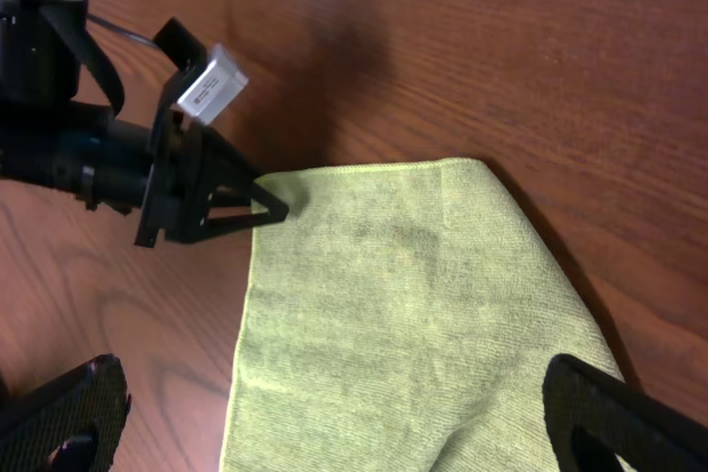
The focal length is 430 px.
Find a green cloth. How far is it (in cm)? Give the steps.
Pixel: (416, 311)
Edge pixels: (244, 315), (588, 315)
Size in pixels = 588 - 244 = 344 px
Physical size: about 23.7 cm
Distance = focal length * physical size / size in pixels = 430 * 23.7 / 344 = 29.6 cm
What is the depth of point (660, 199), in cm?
23.8
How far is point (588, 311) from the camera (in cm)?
23.9
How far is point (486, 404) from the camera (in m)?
0.256
